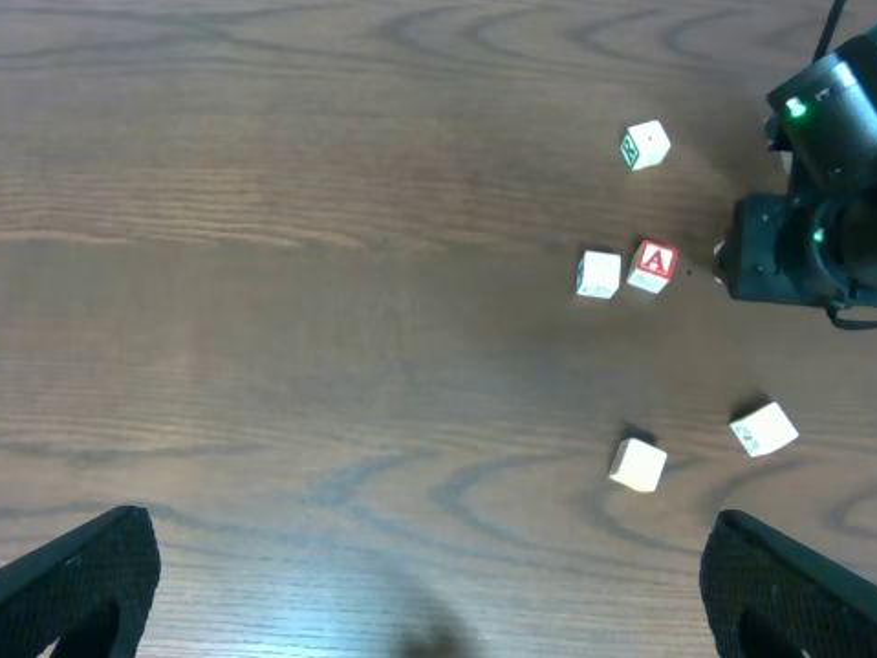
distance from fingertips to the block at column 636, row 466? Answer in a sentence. The separation between the fingertips and the block at column 636, row 466 measures 39.5 centimetres.
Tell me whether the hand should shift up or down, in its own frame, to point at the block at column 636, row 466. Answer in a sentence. To aim directly at the block at column 636, row 466, the end effector must shift, in its own frame, down.
